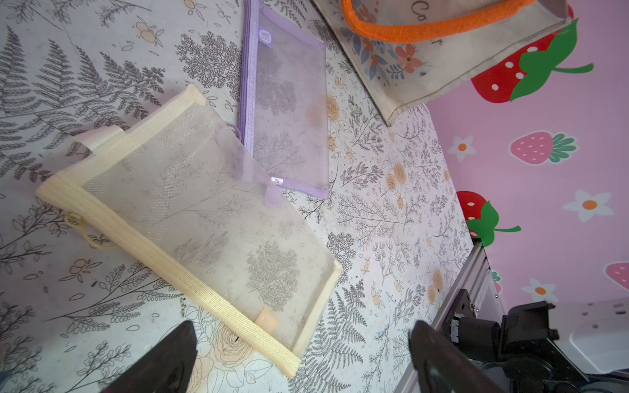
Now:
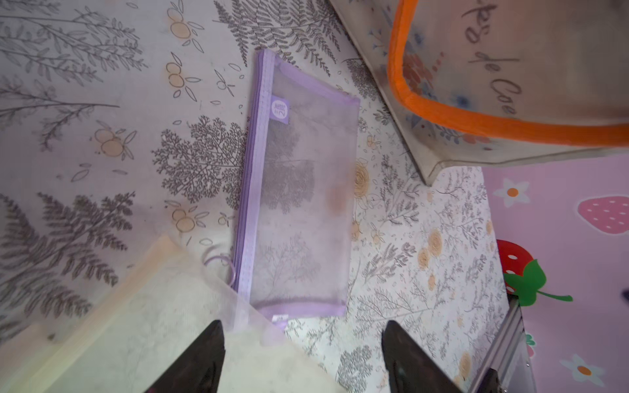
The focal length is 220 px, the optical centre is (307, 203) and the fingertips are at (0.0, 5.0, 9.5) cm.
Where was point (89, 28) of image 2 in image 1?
out of view
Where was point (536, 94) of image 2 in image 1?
[437, 6]
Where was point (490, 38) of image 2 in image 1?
out of view
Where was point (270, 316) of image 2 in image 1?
[270, 176]
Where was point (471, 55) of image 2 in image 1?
out of view
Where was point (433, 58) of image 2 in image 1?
[373, 2]
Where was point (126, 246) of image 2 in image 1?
[160, 104]
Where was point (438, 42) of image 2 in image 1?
out of view
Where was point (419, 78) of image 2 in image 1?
[365, 15]
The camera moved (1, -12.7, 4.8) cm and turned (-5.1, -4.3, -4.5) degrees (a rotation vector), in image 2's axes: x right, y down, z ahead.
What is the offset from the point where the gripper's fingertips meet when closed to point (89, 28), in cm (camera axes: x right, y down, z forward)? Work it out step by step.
Same point in image 1: out of view, so can't triangulate
Depth ~ 13.3 cm
Right of the camera ~ -13.1 cm
Down from the camera ~ -10.0 cm
Offset = (right, down, depth) - fingertips = (-13.1, -10.0, 13.3) - (0.0, 5.0, 9.5) = (-13.1, -15.0, 3.8) cm
If I closed now, would that point be between the fingertips? no
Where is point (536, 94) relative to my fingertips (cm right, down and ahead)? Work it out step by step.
Same point in image 1: (437, 6)
Lens distortion: small, but non-square pixels can throw off triangulation
Depth ~ 14.6 cm
Right of the camera ~ 15.2 cm
Down from the camera ~ -6.8 cm
Offset = (right, down, depth) - fingertips = (15.2, -6.8, 14.6) - (0.0, 5.0, 9.5) = (15.2, -11.8, 5.1) cm
If I closed now, would that point be between the fingertips? no
